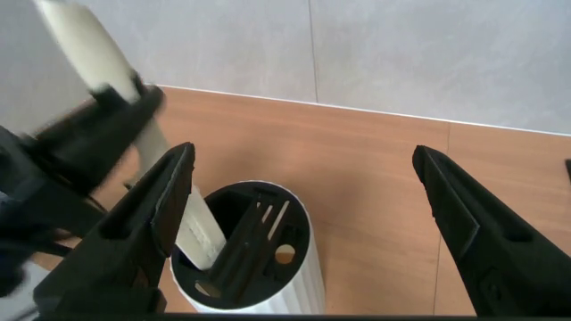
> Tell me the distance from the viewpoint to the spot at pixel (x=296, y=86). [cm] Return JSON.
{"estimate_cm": 80.4}
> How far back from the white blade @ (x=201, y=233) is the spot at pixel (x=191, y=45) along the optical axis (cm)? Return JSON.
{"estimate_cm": 55.9}
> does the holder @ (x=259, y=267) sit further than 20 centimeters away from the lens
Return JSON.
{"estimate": true}
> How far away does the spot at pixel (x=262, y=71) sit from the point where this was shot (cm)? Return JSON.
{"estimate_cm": 80.8}
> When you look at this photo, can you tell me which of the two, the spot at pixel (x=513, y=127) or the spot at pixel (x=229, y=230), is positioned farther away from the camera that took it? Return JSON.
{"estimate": "spot at pixel (x=513, y=127)"}
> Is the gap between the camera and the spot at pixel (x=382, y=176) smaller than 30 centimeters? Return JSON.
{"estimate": false}
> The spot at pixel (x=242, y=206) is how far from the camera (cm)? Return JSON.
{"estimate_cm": 34.1}
